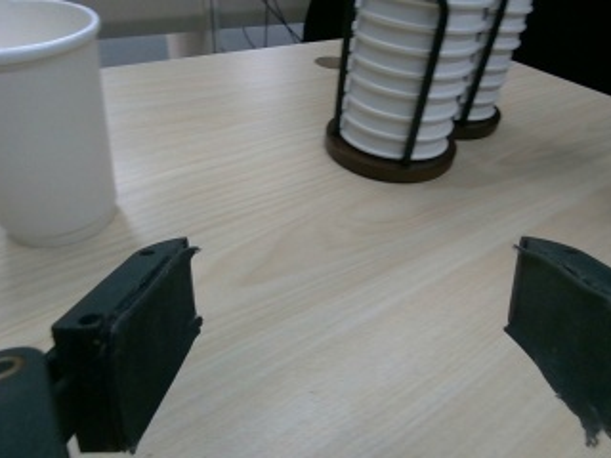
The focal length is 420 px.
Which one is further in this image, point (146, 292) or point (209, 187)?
point (209, 187)

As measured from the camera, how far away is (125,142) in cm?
31.8

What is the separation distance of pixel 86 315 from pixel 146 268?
17mm

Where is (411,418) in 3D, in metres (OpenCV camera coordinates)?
(0.043, 0.077, 0.165)

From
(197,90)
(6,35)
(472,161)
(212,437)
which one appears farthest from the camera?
(197,90)

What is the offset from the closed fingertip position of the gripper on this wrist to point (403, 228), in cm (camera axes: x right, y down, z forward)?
(4.8, -0.8, 14.8)

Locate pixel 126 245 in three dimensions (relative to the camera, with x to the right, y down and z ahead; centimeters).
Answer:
(-9.8, 0.9, 23.1)

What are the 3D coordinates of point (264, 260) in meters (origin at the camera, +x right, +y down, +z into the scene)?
(-0.022, 0.017, 0.229)

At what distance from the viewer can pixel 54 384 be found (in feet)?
0.21

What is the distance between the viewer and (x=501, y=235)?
261 mm

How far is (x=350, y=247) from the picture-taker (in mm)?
243

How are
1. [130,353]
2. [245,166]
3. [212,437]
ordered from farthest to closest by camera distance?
[245,166], [212,437], [130,353]

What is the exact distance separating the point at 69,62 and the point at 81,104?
2.1 cm

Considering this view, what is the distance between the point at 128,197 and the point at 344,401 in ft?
0.60

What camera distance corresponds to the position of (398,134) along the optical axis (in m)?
0.29

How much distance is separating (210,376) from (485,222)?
199 mm

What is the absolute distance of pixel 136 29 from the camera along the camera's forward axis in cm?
156.0

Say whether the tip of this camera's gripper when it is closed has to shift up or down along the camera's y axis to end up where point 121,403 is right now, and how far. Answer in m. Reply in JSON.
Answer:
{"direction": "down", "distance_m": 0.021}

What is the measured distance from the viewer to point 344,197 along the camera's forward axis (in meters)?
0.28

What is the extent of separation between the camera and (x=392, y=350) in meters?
0.19

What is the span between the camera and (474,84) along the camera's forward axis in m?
0.33

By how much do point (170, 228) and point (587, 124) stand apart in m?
0.42

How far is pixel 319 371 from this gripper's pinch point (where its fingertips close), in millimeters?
85

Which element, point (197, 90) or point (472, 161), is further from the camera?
point (197, 90)

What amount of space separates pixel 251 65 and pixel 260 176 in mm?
234

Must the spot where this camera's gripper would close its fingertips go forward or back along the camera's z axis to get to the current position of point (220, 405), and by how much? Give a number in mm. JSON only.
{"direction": "forward", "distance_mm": 51}

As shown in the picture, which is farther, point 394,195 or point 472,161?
point 472,161
